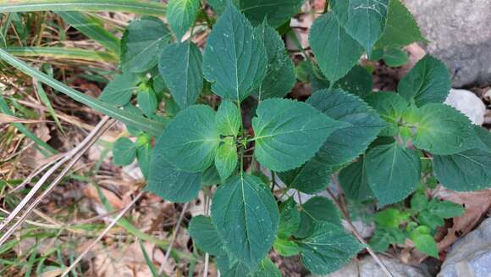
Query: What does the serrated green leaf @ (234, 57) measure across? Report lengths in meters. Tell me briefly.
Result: Approximately 0.044m.
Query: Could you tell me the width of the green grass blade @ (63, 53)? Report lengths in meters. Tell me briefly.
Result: Around 0.010m across.
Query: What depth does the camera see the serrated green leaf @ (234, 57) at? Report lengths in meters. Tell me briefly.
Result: The serrated green leaf @ (234, 57) sits about 0.470m away.
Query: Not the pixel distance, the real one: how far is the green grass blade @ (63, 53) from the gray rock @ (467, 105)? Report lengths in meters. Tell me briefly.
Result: I get 0.375m.
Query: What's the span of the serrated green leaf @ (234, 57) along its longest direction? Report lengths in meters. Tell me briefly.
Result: close to 0.068m
